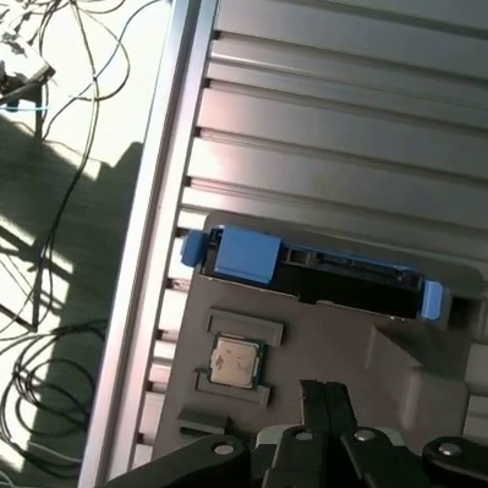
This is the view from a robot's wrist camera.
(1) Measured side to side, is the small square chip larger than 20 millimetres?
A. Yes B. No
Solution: A
